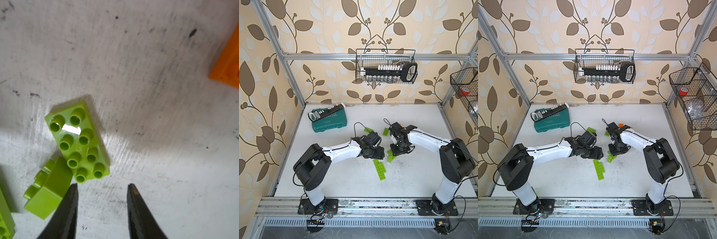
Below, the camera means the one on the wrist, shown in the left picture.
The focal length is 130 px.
### left or right of the jaws: the lime-green studded plastic brick at (77, 140)
Use a full sentence.
In the photo, the lime-green studded plastic brick at (77, 140) is found to the left of the gripper.

### Is the gripper to the left of the small green brick at (49, 194) in the image?
No.

### Camera frame question: should the TCP go up or down to point at the lime-green studded plastic brick at (77, 140)? Use a full sentence.
To line up on the lime-green studded plastic brick at (77, 140), the camera view shows the gripper should go up.

